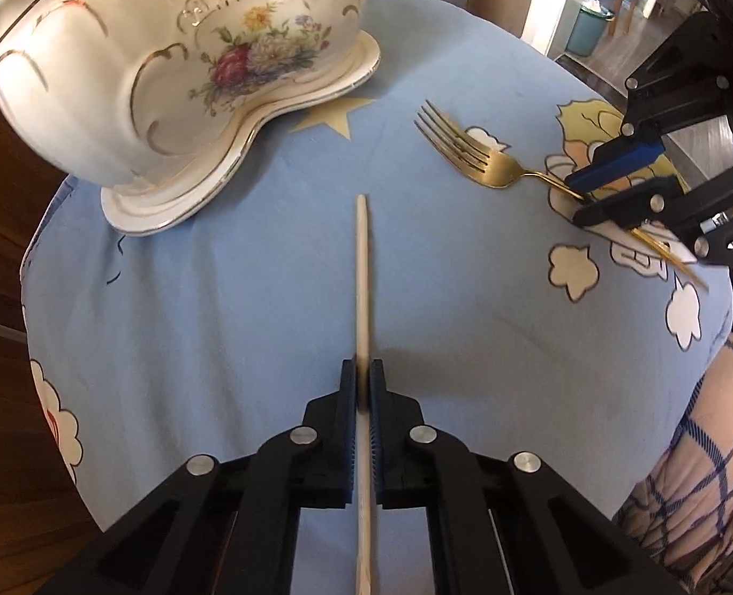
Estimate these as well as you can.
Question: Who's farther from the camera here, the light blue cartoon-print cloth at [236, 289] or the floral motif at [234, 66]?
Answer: The light blue cartoon-print cloth is further.

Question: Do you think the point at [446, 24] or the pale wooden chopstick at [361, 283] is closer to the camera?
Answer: The pale wooden chopstick at [361, 283] is closest.

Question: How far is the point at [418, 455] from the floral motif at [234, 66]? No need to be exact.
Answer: ~6 in

